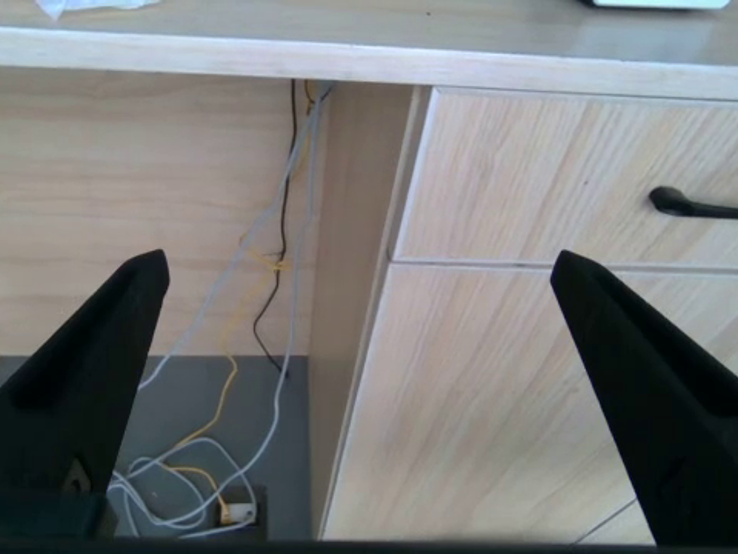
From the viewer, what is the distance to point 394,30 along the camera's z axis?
0.875 feet

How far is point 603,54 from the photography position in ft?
0.91

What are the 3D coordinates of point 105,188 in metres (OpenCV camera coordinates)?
(-0.454, -0.152, 0.834)

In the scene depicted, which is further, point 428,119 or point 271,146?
point 271,146

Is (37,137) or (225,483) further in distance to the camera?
(225,483)

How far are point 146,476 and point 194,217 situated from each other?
55.0 centimetres

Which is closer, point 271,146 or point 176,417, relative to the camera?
point 271,146

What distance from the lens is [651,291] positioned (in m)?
0.46

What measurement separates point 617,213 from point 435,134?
15.8 centimetres

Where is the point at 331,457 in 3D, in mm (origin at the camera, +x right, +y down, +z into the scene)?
(-49, 227, 626)

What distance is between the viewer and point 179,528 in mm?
958

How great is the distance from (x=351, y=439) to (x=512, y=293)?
0.800ft

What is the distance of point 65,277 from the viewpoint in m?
0.98

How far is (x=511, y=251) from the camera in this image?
0.39 metres

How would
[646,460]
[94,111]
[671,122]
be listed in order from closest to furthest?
[646,460]
[671,122]
[94,111]

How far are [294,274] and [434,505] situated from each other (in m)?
0.50

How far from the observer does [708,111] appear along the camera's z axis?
314 mm

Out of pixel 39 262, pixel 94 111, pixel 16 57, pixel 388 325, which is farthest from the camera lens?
pixel 39 262

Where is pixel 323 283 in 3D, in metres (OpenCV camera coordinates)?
(-0.074, 0.013, 0.802)

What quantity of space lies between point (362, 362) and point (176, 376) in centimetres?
81.5

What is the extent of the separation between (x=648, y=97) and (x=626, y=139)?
0.03 m

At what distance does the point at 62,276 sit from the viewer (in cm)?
97.4

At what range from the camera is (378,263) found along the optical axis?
39.3 centimetres
